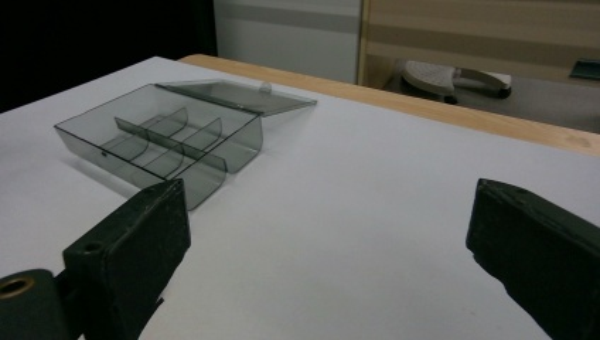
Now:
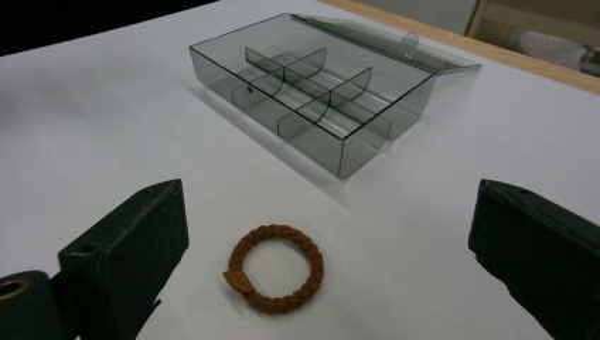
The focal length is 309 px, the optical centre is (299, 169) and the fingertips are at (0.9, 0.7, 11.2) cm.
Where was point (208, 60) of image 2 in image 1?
[71, 135]
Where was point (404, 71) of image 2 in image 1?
[240, 117]
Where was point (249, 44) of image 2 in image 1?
[120, 114]
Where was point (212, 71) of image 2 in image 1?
[78, 144]
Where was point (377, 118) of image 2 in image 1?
[205, 157]
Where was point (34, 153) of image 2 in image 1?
out of view
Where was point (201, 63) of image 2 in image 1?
[67, 138]
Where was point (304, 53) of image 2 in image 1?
[169, 113]
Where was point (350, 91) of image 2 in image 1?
[203, 139]
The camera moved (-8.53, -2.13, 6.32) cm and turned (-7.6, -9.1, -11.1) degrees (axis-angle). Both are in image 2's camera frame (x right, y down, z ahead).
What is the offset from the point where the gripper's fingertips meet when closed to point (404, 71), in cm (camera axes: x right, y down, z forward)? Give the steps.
Same point in image 1: (240, 117)
Lens distortion: small
Without the rotation = (240, 117) rotated by (7.6, 9.1, 11.1) degrees = (304, 69)
Disparity in x = 304 − 404 = -100 px
Pixels from centre = 304 − 299 = 5 px
Depth = (focal length × move right − pixels from centre × move ahead) / disparity = (309 × (-8.53) − 5 × 6.32) / (-100) = (-2635.77 − 31.6) / (-100) = -2667.37 / (-100) = 26.7 cm
Right of the camera = (x − centre x) × depth / focal length = (404 − 299) × 26.7 / 309 = 9.1 cm
Down from the camera = (y − centre y) × depth / focal length = (71 − 169) × 26.7 / 309 = -8.5 cm
From the fingertips = (right, down, depth) − fingertips = (9.1, -8.5, 26.7) − (0.9, 0.7, 11.2) = (8.2, -9.2, 15.5) cm
Is that point where the fingertips would close? no
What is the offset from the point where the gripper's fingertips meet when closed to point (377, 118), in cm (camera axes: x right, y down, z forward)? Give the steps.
Same point in image 1: (205, 157)
Lens distortion: small
Without the rotation = (205, 157) rotated by (7.6, 9.1, 11.1) degrees = (263, 104)
Disparity in x = 263 − 377 = -114 px
Pixels from centre = 263 − 299 = -36 px
Depth = (focal length × move right − pixels from centre × move ahead) / disparity = (309 × (-8.53) − (-36) × 6.32) / (-114) = (-2635.77 − (-227.52)) / (-114) = -2408.25 / (-114) = 21.1 cm
Right of the camera = (x − centre x) × depth / focal length = (377 − 299) × 21.1 / 309 = 5.3 cm
Down from the camera = (y − centre y) × depth / focal length = (118 − 169) × 21.1 / 309 = -3.5 cm
From the fingertips = (right, down, depth) − fingertips = (5.3, -3.5, 21.1) − (0.9, 0.7, 11.2) = (4.4, -4.2, 9.9) cm
Is that point where the fingertips would close? no
